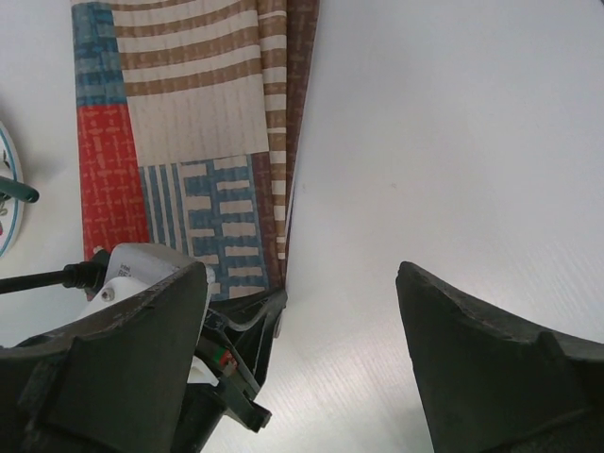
depth offset the point at (84, 97) relative to the point at (408, 133) - 0.05 m
camera range to the point at (259, 198) - 0.31 m
the point at (211, 159)/the point at (428, 113) closer to camera - The point at (428, 113)
the point at (522, 29) distance from viewpoint - 0.25 m
depth to the point at (320, 100) - 0.29 m
the point at (211, 159) to the point at (428, 113) straight line - 0.18 m
